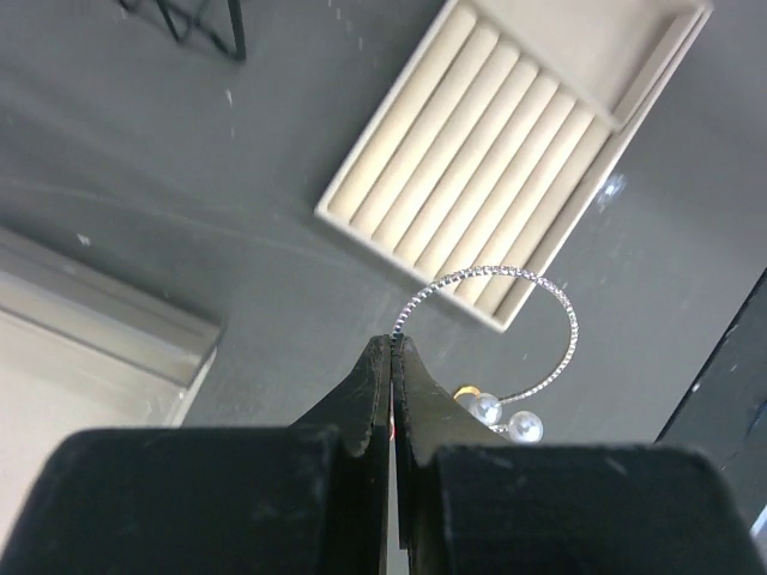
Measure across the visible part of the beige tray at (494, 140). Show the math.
True size ≈ 13.2 cm
Edge pixels: (417, 50), (608, 172)
Apparent size = sqrt((608 - 417)^2 + (172 - 50)^2) = 227 px
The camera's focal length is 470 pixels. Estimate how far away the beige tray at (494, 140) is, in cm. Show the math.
Distance = focal length * true size / apparent size = 470 * 13.2 / 227 = 27.3 cm
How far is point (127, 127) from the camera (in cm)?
25.4
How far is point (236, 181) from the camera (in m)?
0.27
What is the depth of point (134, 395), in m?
0.18
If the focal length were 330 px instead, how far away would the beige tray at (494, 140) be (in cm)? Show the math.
Distance = focal length * true size / apparent size = 330 * 13.2 / 227 = 19.2 cm
